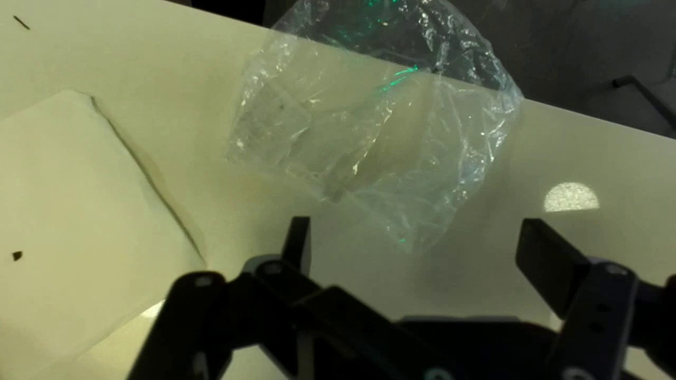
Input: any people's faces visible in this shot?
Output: No, none visible.
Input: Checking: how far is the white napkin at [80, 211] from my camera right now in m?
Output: 0.208 m
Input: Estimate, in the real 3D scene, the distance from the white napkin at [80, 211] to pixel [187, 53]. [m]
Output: 0.108 m
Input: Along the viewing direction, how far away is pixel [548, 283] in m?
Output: 0.137 m
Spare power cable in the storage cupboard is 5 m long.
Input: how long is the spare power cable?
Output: 5 m
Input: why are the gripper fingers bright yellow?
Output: They aren't yellow, the gripper fingers are black.
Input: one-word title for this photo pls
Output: Tabletop
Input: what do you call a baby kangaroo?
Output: A joey
